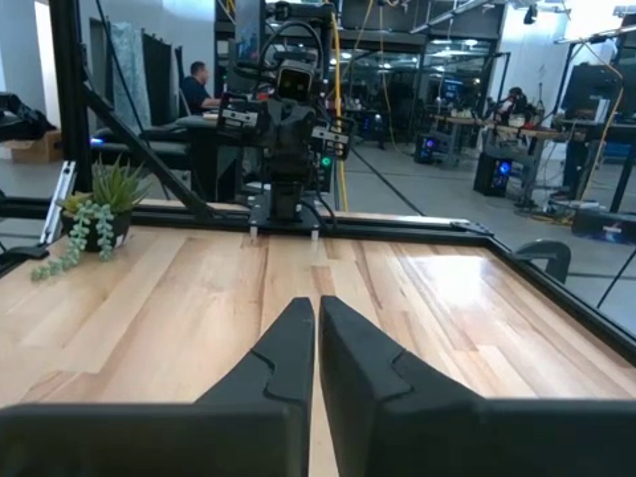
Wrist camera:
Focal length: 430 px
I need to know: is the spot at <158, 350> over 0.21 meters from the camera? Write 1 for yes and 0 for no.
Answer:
1
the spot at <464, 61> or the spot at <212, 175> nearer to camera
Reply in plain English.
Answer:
The spot at <212, 175>.
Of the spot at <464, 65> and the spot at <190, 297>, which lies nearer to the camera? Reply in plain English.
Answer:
The spot at <190, 297> is the nearer one.
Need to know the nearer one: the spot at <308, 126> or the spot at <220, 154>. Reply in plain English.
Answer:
The nearer one is the spot at <308, 126>.
